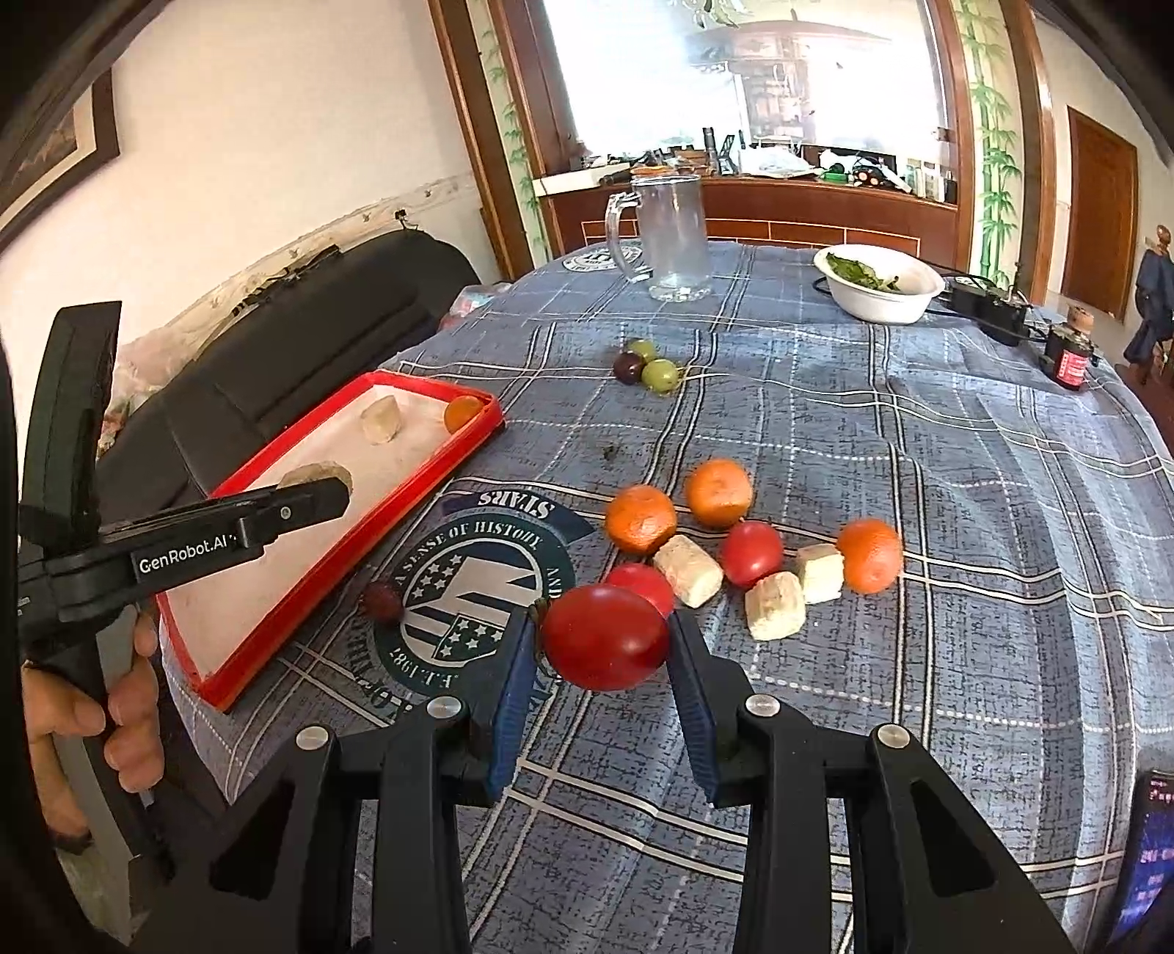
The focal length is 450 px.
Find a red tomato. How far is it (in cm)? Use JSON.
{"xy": [606, 637], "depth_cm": 10.5}
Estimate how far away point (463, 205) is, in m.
1.456
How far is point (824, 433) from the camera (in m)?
0.274
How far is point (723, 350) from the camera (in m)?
0.367
